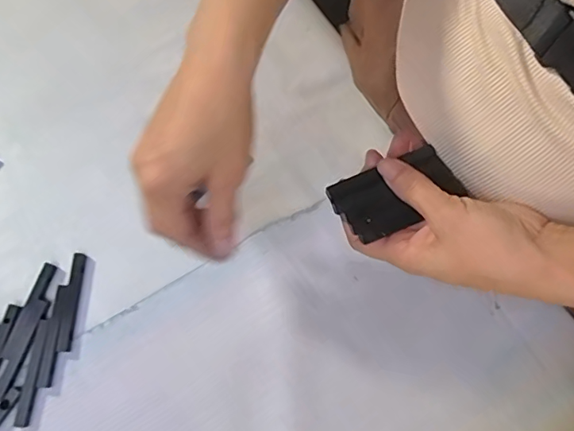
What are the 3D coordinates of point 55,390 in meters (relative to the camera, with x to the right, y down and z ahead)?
(-0.171, 0.129, 0.365)

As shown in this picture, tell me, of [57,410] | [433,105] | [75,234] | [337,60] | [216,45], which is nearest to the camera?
[216,45]

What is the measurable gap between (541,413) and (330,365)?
160mm

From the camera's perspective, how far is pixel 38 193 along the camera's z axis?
1.349 ft

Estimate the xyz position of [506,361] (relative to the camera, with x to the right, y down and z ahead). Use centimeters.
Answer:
(16.8, 11.2, 38.5)

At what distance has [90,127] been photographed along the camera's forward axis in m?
0.43

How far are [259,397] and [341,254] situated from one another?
12.7 centimetres

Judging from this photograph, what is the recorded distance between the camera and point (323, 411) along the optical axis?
369 mm

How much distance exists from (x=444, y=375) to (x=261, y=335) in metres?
0.14

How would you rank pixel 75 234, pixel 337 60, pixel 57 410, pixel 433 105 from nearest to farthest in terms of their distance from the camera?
pixel 433 105 < pixel 57 410 < pixel 75 234 < pixel 337 60

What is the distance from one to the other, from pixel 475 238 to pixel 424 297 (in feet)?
0.45

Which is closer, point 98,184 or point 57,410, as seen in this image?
point 57,410

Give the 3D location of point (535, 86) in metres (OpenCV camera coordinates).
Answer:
(0.130, -0.068, 0.263)

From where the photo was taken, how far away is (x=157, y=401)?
1.195 feet

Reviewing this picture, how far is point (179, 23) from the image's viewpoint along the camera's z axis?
1.546ft

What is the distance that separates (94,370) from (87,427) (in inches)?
1.53

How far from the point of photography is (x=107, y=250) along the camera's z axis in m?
0.40

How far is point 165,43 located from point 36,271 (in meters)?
0.23

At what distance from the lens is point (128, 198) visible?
0.41 m

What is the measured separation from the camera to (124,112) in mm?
440

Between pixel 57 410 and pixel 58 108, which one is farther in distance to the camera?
pixel 58 108

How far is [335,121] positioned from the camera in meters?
0.45

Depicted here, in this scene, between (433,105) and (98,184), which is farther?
(98,184)
